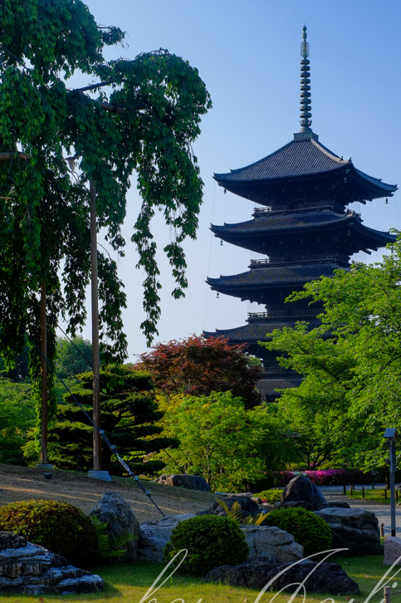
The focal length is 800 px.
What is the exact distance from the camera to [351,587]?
11235 millimetres

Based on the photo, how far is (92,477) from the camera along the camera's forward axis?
18.0 m

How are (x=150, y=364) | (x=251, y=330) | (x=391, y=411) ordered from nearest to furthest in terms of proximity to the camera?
1. (x=391, y=411)
2. (x=150, y=364)
3. (x=251, y=330)

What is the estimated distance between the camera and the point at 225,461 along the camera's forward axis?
82.3 feet

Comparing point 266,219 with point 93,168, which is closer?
point 93,168

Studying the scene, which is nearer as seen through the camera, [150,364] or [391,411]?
[391,411]

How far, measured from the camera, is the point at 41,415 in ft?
61.4

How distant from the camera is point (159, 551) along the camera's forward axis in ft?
43.5

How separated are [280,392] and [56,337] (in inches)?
895

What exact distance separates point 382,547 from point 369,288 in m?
11.3

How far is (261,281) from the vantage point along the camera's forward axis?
148ft

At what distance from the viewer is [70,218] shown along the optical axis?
17.7 m

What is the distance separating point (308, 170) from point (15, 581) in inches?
1483

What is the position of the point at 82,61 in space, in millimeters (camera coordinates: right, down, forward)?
(-2423, -4938, 16317)

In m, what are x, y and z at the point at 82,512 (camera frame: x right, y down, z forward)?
(-1.83, 3.28, 12.62)

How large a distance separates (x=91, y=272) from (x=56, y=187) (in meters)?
2.08

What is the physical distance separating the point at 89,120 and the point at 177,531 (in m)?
8.09

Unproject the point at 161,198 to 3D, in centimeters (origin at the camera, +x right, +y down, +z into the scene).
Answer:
(-85, -223, 1739)

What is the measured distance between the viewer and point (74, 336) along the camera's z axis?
1850 cm

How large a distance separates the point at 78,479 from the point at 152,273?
4.80 metres

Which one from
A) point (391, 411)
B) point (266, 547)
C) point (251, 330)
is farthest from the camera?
point (251, 330)

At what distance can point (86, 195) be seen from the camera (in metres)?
18.9

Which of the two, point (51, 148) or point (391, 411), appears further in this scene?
point (391, 411)
